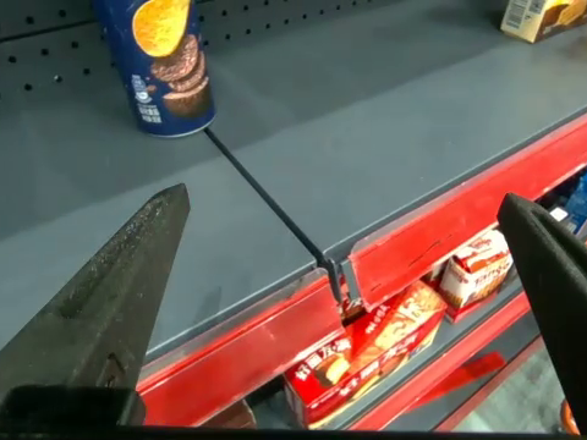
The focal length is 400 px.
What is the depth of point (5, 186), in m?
0.266
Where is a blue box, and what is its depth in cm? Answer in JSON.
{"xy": [579, 202], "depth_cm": 66.7}
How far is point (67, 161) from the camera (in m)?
0.283
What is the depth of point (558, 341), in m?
0.095
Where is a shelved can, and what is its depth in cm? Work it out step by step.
Location: (153, 28)
Endpoints: (119, 71), (203, 55)
Size in the image = √((203 − 119)² + (71 − 55)²) = 86 px
Real size ≈ 5.7 cm
Distance = focal length × real size ÷ size in the image = 400 × 5.7 ÷ 86 = 26.5 cm
